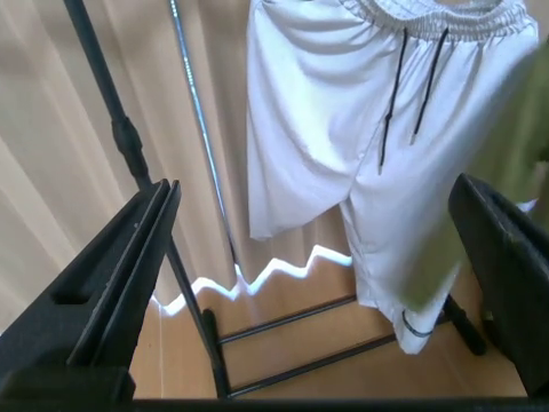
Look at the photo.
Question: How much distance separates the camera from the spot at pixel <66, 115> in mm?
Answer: about 719mm

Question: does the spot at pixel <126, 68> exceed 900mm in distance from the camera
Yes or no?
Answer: no

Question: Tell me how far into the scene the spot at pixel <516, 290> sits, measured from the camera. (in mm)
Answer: about 104mm

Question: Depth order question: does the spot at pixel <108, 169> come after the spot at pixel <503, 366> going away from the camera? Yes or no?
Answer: no

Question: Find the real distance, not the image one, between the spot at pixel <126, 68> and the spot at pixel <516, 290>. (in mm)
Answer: about 742mm

